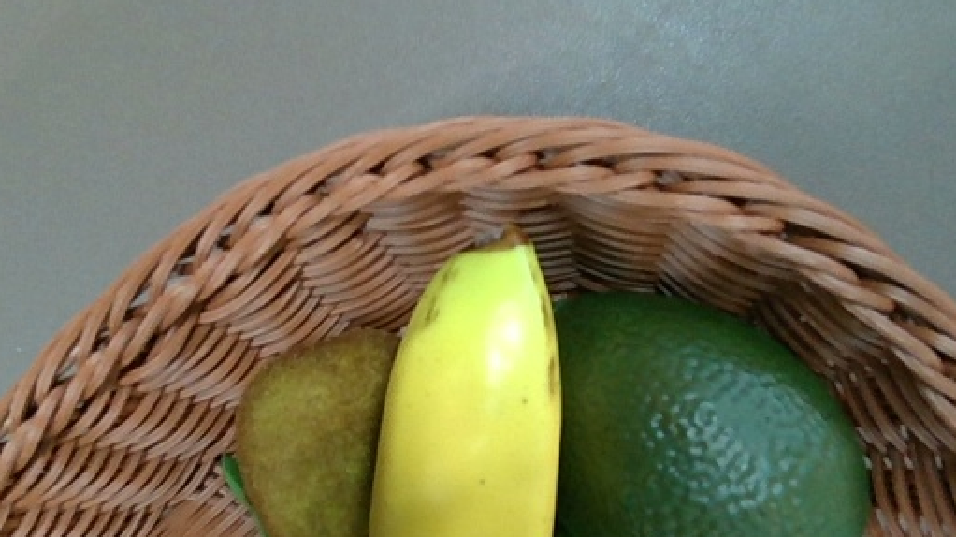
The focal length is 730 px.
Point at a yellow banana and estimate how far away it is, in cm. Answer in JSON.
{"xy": [463, 511], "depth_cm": 13.6}
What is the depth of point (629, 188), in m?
0.144
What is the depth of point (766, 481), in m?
0.142
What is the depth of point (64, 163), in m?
0.221
